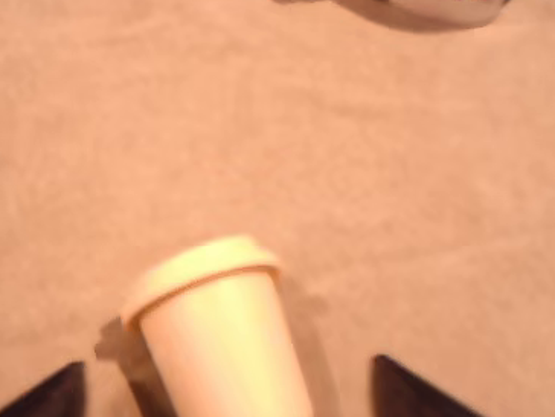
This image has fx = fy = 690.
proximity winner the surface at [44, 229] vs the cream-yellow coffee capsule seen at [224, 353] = the cream-yellow coffee capsule seen at [224, 353]
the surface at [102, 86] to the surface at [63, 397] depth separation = 9 cm
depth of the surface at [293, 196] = 20 cm
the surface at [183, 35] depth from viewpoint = 23 cm
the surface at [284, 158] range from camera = 21 cm
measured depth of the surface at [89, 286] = 16 cm
